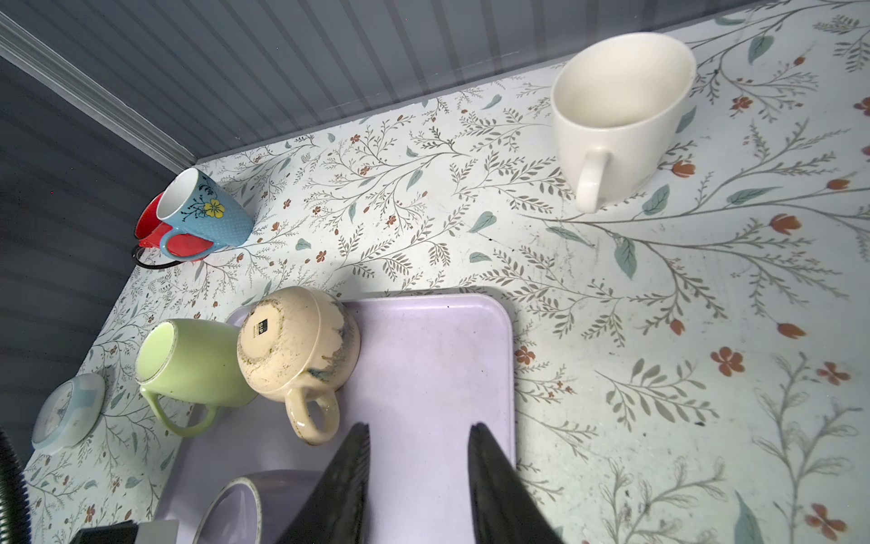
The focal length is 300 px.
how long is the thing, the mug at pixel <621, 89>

122 mm

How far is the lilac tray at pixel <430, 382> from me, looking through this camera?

274 mm

